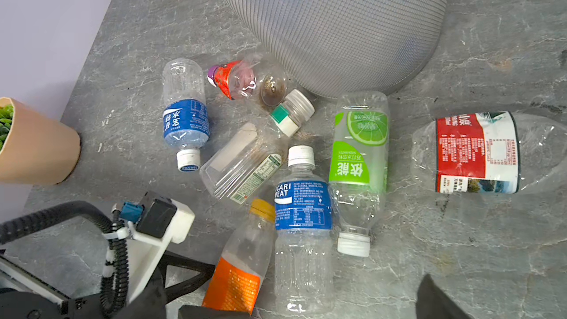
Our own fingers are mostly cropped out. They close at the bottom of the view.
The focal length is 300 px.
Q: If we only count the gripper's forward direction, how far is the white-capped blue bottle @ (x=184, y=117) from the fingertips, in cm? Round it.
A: Around 33 centimetres forward.
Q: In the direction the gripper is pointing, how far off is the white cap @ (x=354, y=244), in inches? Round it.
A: About 6 inches along the axis.
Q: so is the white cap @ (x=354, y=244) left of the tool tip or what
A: nope
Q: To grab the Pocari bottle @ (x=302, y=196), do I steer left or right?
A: My answer: right.
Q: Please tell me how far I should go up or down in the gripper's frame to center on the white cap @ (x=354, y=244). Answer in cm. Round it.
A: Move the gripper 14 centimetres down.
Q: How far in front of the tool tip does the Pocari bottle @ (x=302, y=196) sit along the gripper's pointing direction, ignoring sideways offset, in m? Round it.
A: 0.19 metres.
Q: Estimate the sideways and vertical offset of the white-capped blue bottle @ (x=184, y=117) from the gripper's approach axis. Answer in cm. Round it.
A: Go 15 centimetres left and 8 centimetres down.
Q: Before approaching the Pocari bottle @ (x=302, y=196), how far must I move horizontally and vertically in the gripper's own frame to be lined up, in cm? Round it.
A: You'd move 2 centimetres right and 11 centimetres down.
